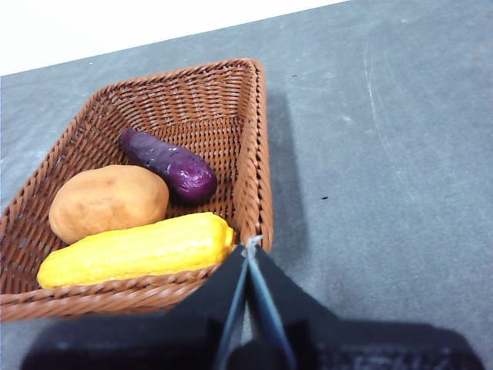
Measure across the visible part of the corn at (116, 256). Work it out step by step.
True size ≈ 13.0 cm
Edges: (38, 273), (233, 233)
Size in pixels = √((233 − 38)² + (273 − 233)²) = 199 px
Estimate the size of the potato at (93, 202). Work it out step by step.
True size ≈ 8.4 cm
Edges: (48, 214), (166, 185)
Size in pixels = √((166 − 48)² + (214 − 185)²) = 122 px
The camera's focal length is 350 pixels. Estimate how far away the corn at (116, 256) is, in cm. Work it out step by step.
Depth = focal length × true size ÷ size in pixels = 350 × 13.0 ÷ 199 = 22.9 cm
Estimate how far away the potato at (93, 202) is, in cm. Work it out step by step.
Depth = focal length × true size ÷ size in pixels = 350 × 8.4 ÷ 122 = 24.1 cm
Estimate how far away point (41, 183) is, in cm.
28.1
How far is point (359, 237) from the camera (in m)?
0.255
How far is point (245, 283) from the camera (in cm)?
10.6
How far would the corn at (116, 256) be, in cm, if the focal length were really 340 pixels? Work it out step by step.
Depth = focal length × true size ÷ size in pixels = 340 × 13.0 ÷ 199 = 22.2 cm
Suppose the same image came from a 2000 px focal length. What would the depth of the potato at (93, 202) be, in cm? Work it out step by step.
Depth = focal length × true size ÷ size in pixels = 2000 × 8.4 ÷ 122 = 137.7 cm
